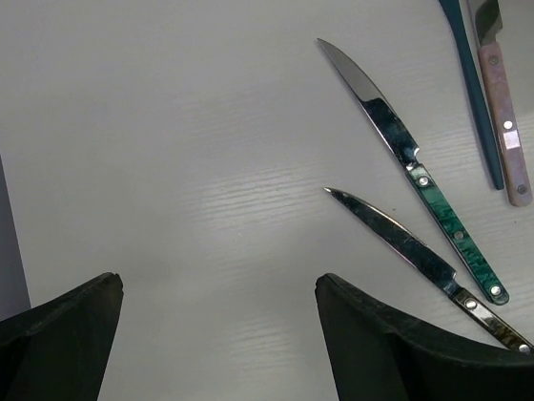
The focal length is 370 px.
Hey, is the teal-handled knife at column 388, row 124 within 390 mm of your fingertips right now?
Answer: Yes
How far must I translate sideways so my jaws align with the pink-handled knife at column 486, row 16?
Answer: Probably 185 mm to the right.
